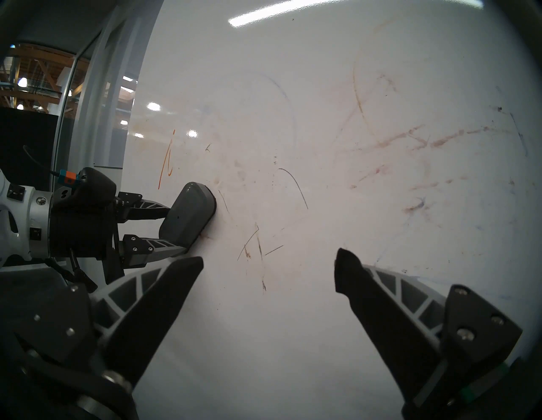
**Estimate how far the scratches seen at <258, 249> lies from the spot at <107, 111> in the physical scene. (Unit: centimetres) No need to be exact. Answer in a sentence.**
The direct distance between the spot at <107, 111> and the scratches seen at <258, 249> works out to 157 cm.

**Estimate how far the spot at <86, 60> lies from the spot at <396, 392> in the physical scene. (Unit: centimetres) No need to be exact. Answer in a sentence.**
The direct distance between the spot at <396, 392> and the spot at <86, 60> works out to 250 cm.

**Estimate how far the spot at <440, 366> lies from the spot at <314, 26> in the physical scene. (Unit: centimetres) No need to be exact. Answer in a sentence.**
The direct distance between the spot at <314, 26> and the spot at <440, 366> works out to 32 cm.

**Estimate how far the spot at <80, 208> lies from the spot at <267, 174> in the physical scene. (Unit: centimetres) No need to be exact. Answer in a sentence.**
The direct distance between the spot at <267, 174> and the spot at <80, 208> works out to 21 cm.

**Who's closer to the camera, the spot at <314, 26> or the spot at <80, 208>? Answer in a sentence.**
Between the spot at <314, 26> and the spot at <80, 208>, the lens is nearest to the spot at <80, 208>.

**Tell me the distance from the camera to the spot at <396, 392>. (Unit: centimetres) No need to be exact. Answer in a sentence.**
The range from the camera to the spot at <396, 392> is 17 cm.

